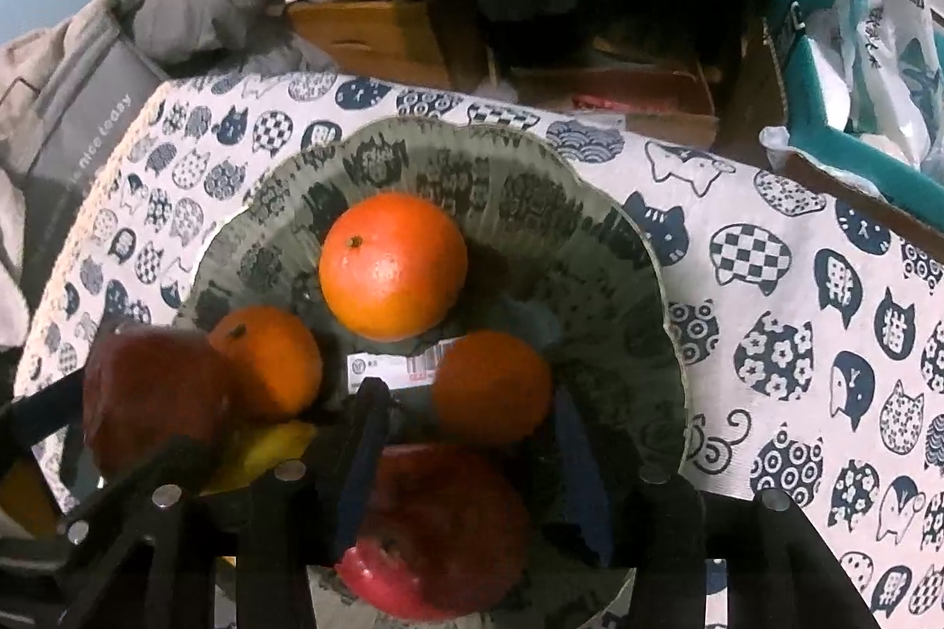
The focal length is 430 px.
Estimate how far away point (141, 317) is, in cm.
26.4
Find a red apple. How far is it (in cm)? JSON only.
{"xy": [441, 537], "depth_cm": 11.5}
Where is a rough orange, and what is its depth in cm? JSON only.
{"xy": [493, 384], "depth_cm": 14.8}
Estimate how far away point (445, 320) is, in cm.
20.5
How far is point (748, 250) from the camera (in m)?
0.166
